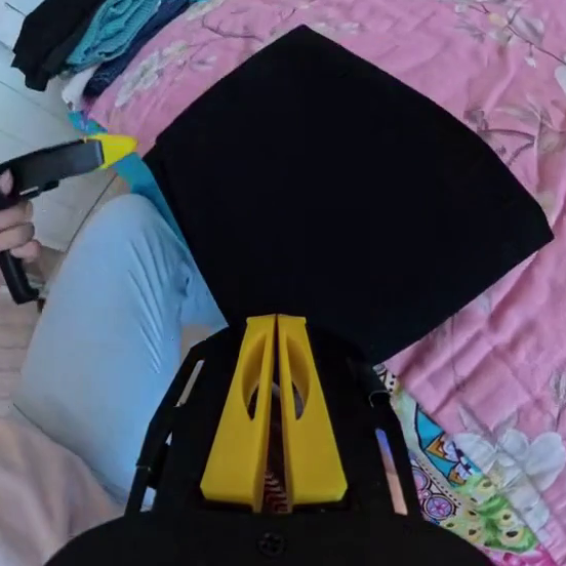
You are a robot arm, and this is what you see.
Query: In the actual world, point (253, 81) is how far from point (126, 345), in m?
Result: 0.329 meters
Query: From the camera, how far is point (428, 277), in m?
Result: 0.193 meters
Query: Is point (126, 345) farther from the camera than point (382, 122), or is it the other way around?
Result: Point (126, 345)
Query: Now determine: point (434, 263) or point (184, 139), which is farther from the camera?
Result: Point (184, 139)
Query: How far does the camera sit from point (230, 171), in m?
Result: 0.272 meters
Query: How much distance separates the camera from point (253, 81), in m?
Result: 0.293 meters
Query: How far apart, point to point, are point (230, 171) and point (428, 277), in m?
Result: 0.203 meters
Query: Between point (184, 139) and point (382, 122), what's the distance, in m?
Result: 0.218 meters
